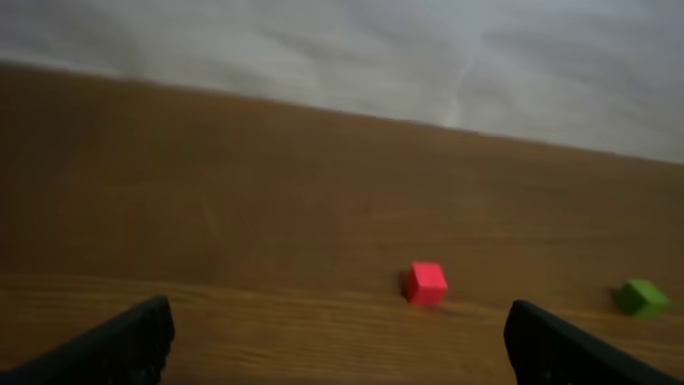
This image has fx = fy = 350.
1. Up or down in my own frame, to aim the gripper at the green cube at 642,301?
down
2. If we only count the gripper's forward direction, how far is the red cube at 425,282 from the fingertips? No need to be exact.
0.17 meters
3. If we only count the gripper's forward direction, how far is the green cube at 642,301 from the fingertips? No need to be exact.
0.20 meters
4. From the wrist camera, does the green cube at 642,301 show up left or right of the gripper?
right
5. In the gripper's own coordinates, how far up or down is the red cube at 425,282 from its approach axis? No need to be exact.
0.13 meters down
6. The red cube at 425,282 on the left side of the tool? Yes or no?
no
